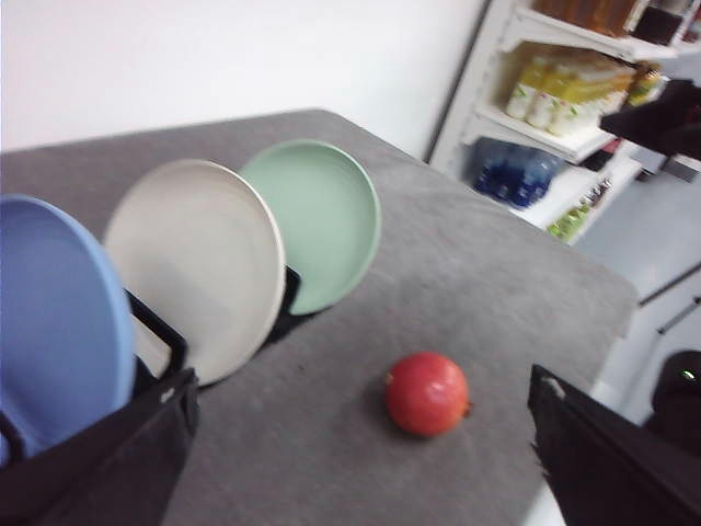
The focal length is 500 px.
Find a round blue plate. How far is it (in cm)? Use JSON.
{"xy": [67, 339], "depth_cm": 36.4}
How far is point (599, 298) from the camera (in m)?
0.827
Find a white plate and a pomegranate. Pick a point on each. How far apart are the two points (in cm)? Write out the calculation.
White plate: pixel (193, 241), depth ≈ 48.4 cm
Pomegranate: pixel (427, 391), depth ≈ 47.0 cm
Offset across the image ≈ 26.7 cm
Depth offset = 48.4 - 47.0 = 1.4 cm
Distance = √(offset across the image² + depth offset²) = √(26.7² + 1.4²) = 26.7 cm
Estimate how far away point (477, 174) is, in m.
2.059
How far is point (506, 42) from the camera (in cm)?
156.6
